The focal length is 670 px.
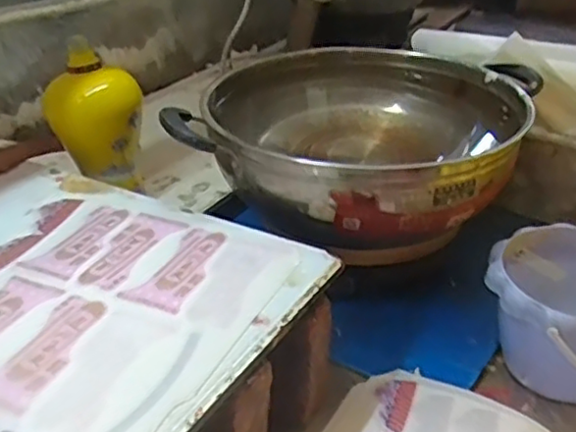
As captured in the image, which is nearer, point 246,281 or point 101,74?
point 246,281

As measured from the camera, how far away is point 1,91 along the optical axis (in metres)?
1.01

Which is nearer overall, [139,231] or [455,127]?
[139,231]

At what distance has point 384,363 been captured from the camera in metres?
0.65

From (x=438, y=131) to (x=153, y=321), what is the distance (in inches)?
16.52

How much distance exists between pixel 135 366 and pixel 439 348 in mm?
323

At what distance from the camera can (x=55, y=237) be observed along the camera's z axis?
607 millimetres

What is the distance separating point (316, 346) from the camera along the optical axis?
1.790 ft

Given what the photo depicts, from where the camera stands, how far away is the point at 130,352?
1.544 feet

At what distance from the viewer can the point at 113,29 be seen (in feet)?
3.86

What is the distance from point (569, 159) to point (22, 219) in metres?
0.61

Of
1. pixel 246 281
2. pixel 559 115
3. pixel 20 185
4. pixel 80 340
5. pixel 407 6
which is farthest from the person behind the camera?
pixel 407 6

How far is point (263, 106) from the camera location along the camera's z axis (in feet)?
2.86

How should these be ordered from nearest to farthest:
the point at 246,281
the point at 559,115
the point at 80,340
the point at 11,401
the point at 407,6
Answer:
the point at 11,401
the point at 80,340
the point at 246,281
the point at 559,115
the point at 407,6

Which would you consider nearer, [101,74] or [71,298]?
[71,298]

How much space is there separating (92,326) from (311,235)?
224 mm

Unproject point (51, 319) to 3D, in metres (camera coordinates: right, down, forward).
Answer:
(-0.176, 0.077, 0.510)

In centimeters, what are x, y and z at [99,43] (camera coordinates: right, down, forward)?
(-32.0, -29.3, 115.8)

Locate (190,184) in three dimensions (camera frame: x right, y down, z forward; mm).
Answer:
(-127, -42, 887)

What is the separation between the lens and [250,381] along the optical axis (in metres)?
0.47

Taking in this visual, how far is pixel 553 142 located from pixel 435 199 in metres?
0.27

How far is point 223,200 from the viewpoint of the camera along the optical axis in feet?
2.74

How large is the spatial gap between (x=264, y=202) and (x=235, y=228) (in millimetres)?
51
